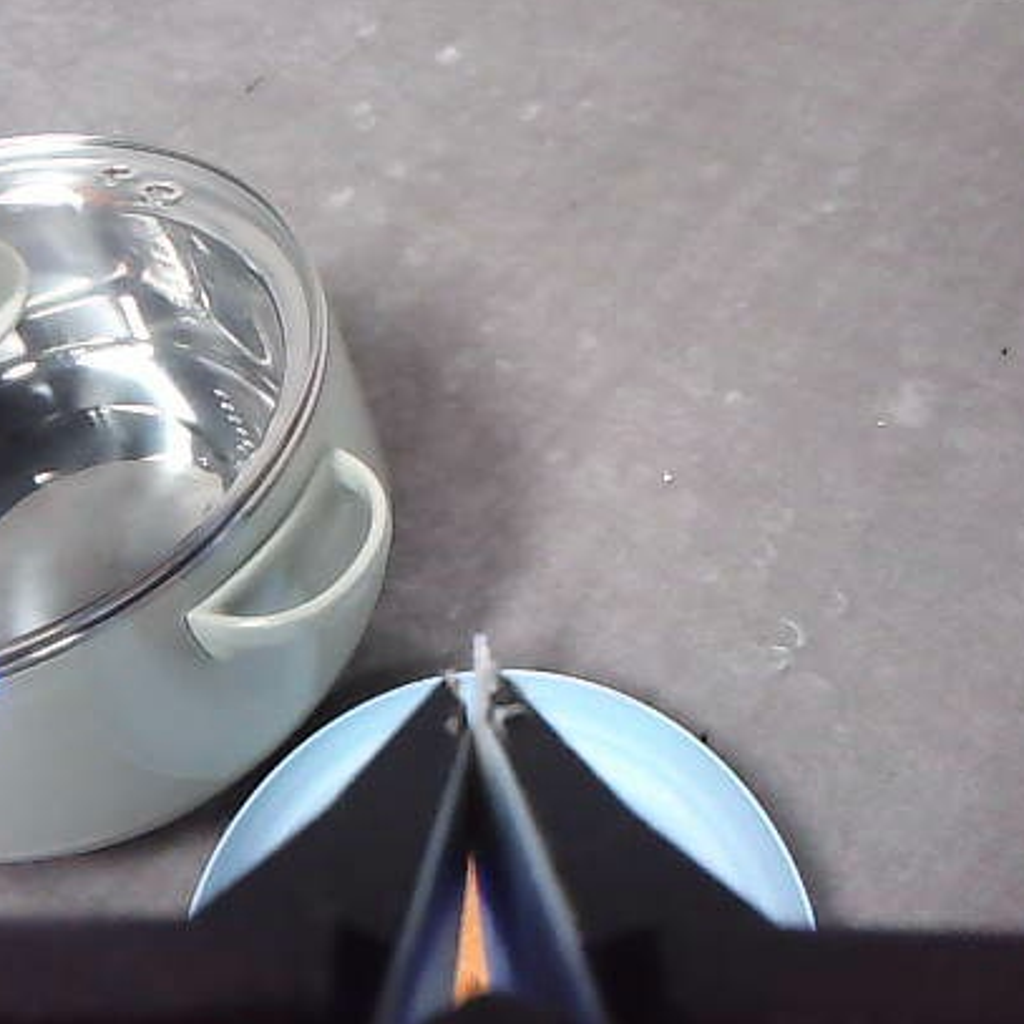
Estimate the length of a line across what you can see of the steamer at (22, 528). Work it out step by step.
Actual size ≈ 25.4 cm
Edges: (22, 137), (22, 859)
Size in the image = 859 − 137 = 722 px
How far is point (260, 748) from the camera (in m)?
0.383
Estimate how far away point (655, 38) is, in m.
0.688
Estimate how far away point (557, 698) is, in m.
0.406
